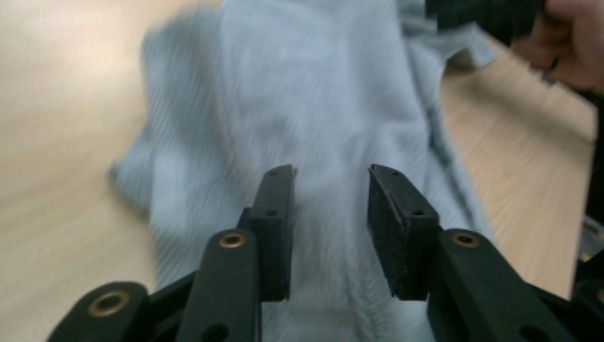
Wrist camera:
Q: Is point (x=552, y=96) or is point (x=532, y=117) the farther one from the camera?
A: point (x=552, y=96)
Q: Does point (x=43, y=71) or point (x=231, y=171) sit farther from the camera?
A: point (x=43, y=71)
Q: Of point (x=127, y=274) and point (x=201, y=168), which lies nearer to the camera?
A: point (x=127, y=274)
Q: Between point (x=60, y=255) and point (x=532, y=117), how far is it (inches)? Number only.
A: 17.7
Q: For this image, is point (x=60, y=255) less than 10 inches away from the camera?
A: yes
